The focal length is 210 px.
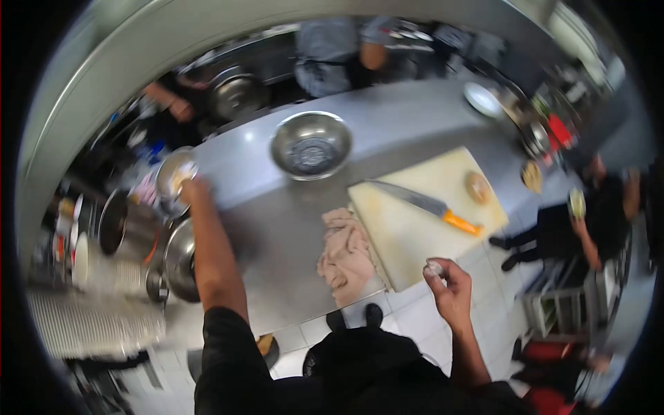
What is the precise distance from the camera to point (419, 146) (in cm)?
67.0

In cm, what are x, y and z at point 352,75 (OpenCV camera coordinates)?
(5.6, -53.8, 71.9)

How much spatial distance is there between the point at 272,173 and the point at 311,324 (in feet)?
3.313

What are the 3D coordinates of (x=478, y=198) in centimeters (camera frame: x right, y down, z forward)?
(41.2, -3.8, 52.3)

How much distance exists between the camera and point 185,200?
0.400 metres

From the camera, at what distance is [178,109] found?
0.730 m

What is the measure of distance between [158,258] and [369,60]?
0.894 m

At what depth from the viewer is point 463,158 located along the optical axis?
0.613m

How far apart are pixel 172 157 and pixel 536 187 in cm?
139.2

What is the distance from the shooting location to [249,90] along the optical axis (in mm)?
1089

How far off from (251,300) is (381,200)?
0.429m

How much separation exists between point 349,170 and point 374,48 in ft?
1.457

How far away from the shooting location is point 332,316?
1.217 metres

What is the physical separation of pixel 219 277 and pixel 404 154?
0.637 metres

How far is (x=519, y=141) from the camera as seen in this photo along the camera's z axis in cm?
71.7

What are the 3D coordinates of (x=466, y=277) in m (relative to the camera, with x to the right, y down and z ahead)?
(0.214, 0.112, 0.296)

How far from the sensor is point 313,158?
0.607 m

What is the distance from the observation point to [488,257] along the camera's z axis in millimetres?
1345
